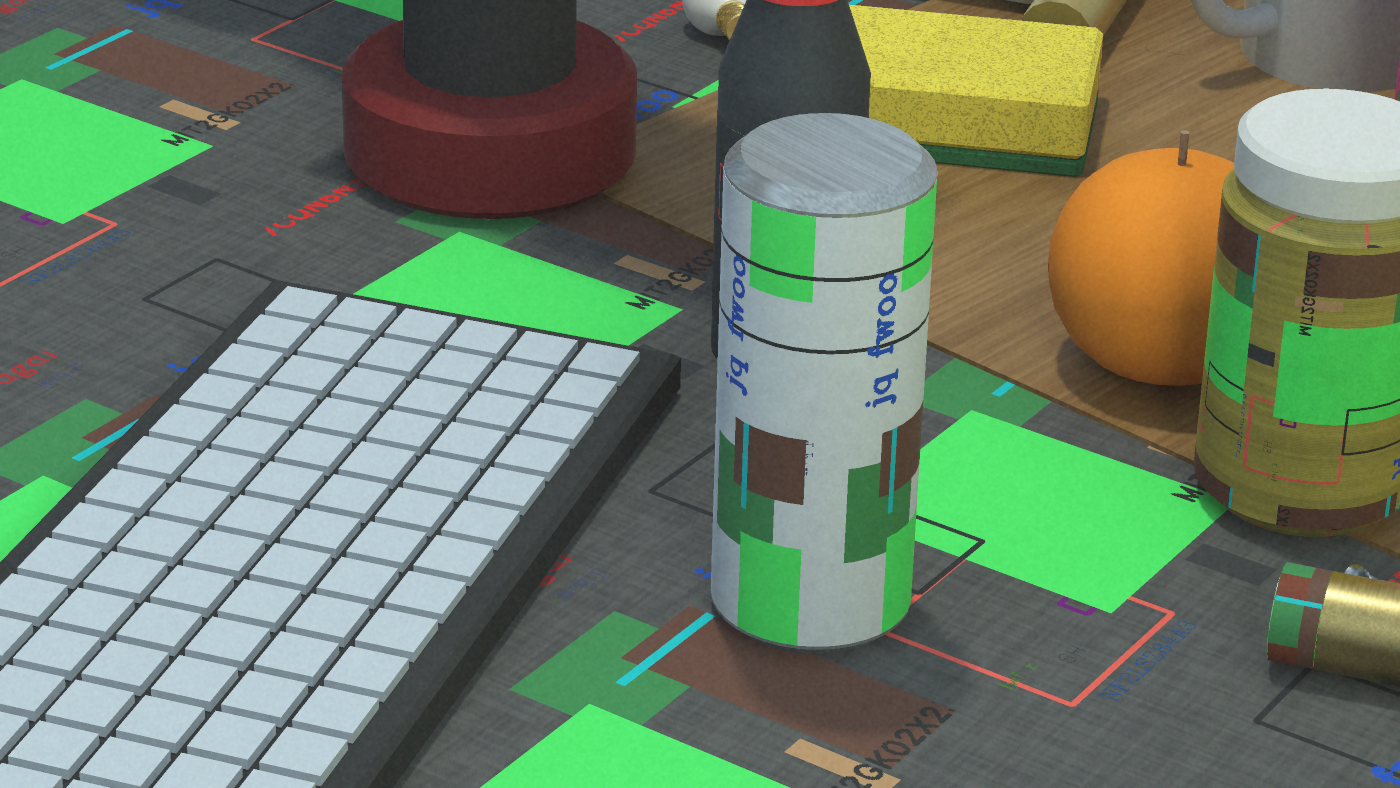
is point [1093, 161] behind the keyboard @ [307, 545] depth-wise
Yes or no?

yes

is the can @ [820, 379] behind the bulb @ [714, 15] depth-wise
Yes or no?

no

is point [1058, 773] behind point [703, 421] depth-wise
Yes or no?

no

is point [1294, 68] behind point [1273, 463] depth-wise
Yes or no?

yes

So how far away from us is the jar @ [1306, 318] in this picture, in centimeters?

97.4

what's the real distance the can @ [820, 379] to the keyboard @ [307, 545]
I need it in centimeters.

15.0

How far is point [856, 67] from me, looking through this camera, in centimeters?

104.8

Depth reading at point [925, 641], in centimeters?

96.5

